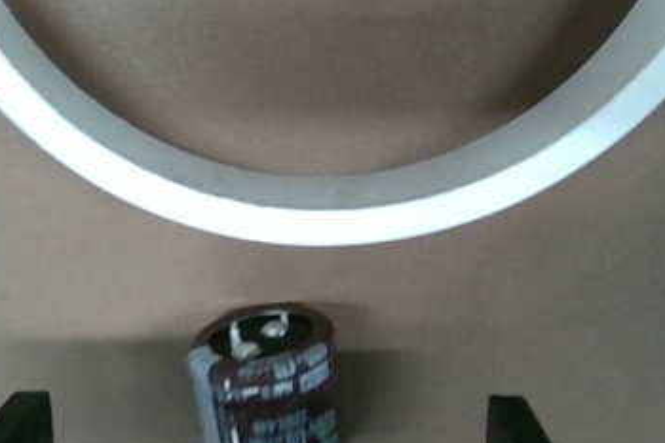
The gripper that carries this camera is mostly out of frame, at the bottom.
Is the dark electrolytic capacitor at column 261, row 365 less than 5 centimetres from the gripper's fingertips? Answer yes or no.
yes
